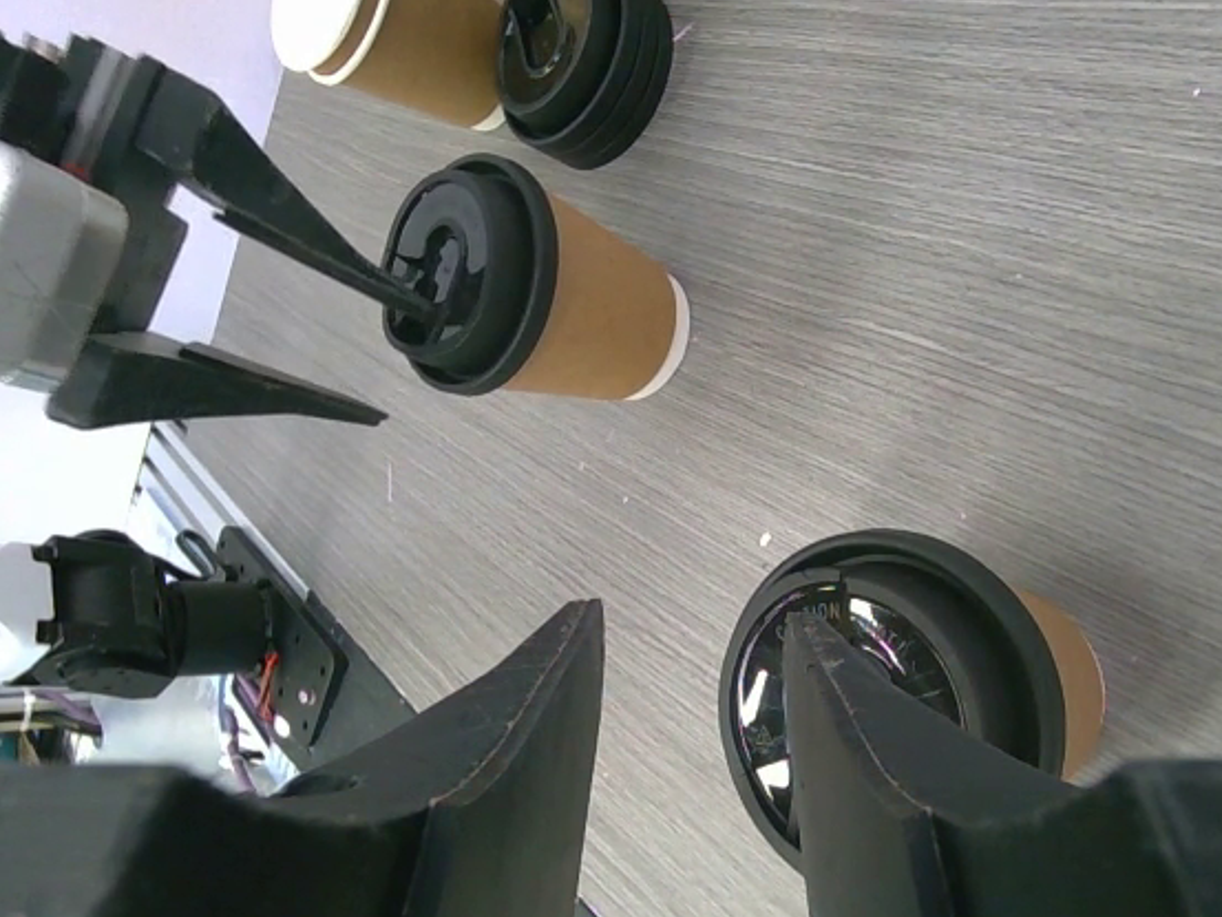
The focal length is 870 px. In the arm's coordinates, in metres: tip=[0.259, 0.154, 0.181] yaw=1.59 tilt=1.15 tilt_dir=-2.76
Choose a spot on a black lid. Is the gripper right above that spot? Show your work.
Black lid: at (473, 228)
Spot straight below the gripper: (1021, 643)
Error right in the image: about -0.141 m
Error up in the image: about 0.142 m
Image right, in the arm's axes = (cos(yaw), sin(yaw)) = (cos(1.59), sin(1.59)) = (-0.019, 1.000)
Image up, in the arm's axes = (-sin(yaw), cos(yaw)) = (-1.000, -0.019)
Move = error right * image right + error up * image up = -0.141 * (-0.019, 1.000) + 0.142 * (-1.000, -0.019) = (-0.139, -0.144) m
Target = tip + move = (0.259, 0.154) + (-0.139, -0.144) = (0.120, 0.010) m
Length of the move = sqrt((-0.139)^2 + (-0.144)^2) = 0.200 m
Lined up (within 0.02 m)? 0.200 >= 0.02, so no
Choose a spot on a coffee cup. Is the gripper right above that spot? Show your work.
Coffee cup: at (553, 306)
Spot straight below the gripper: (1021, 643)
Error right in the image: about -0.128 m
Error up in the image: about 0.118 m
Image right, in the arm's axes = (cos(yaw), sin(yaw)) = (cos(1.59), sin(1.59)) = (-0.019, 1.000)
Image up, in the arm's axes = (-sin(yaw), cos(yaw)) = (-1.000, -0.019)
Move = error right * image right + error up * image up = -0.128 * (-0.019, 1.000) + 0.118 * (-1.000, -0.019) = (-0.116, -0.130) m
Target = tip + move = (0.259, 0.154) + (-0.116, -0.130) = (0.143, 0.024) m
Length of the move = sqrt((-0.116)^2 + (-0.130)^2) = 0.174 m
Lined up (within 0.02 m)? 0.174 >= 0.02, so no
